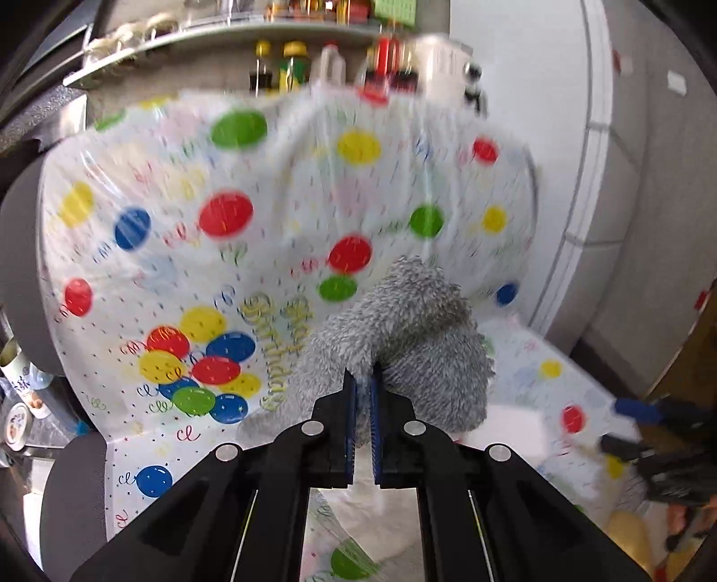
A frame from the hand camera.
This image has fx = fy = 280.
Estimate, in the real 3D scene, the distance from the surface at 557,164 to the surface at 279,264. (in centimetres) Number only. 60.6
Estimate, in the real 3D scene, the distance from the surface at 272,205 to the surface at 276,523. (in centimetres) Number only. 23.0
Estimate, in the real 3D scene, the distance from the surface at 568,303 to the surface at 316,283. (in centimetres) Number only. 61.9
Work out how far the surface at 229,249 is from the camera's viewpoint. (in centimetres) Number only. 21.5
